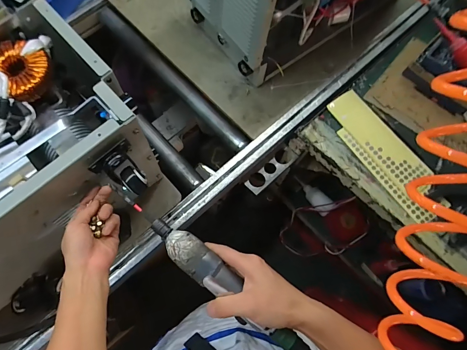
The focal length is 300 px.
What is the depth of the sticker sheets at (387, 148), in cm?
66.8
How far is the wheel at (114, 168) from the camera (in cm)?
45.9
